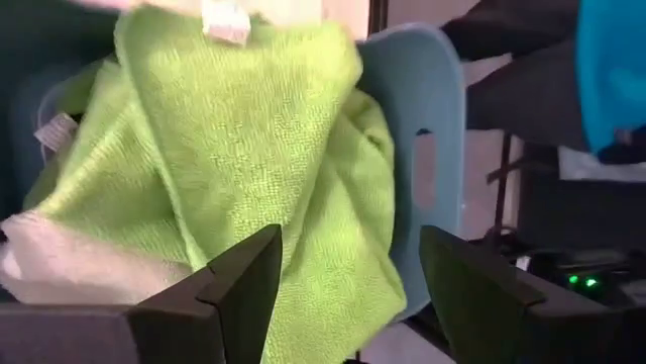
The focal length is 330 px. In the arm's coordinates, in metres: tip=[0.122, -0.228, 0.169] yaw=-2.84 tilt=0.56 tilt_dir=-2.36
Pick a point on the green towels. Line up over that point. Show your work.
Green towels: at (242, 152)
Spot straight below the gripper: (288, 213)
Offset right in the picture ≈ -0.021 m
Offset up in the picture ≈ 0.030 m
Picture right, in the arm's axes = (cos(yaw), sin(yaw)) = (cos(-2.84), sin(-2.84)) = (-0.955, -0.297)
Picture up, in the arm's axes = (-sin(yaw), cos(yaw)) = (0.297, -0.955)
Move = offset right × picture right + offset up × picture up = -0.021 × (-0.955, -0.297) + 0.030 × (0.297, -0.955) = (0.029, -0.022) m
Goal = tip + move = (0.122, -0.228) + (0.029, -0.022) = (0.151, -0.250) m
Length of the move = √(0.029² + (-0.022)²) = 0.036 m
Lined up to begin with (within 0.02 m)? 0.036 ≥ 0.02, so no
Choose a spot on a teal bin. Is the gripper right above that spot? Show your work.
Teal bin: at (419, 111)
Spot straight below the gripper: (288, 213)
Offset right in the picture ≈ 0.121 m
Offset up in the picture ≈ 0.059 m
Picture right, in the arm's axes = (cos(yaw), sin(yaw)) = (cos(-2.84), sin(-2.84)) = (-0.955, -0.297)
Picture up, in the arm's axes = (-sin(yaw), cos(yaw)) = (0.297, -0.955)
Move = offset right × picture right + offset up × picture up = 0.121 × (-0.955, -0.297) + 0.059 × (0.297, -0.955) = (-0.098, -0.092) m
Goal = tip + move = (0.122, -0.228) + (-0.098, -0.092) = (0.024, -0.320) m
Length of the move = √((-0.098)² + (-0.092)²) = 0.134 m
Lined up (within 0.02 m)? 0.134 ≥ 0.02, so no
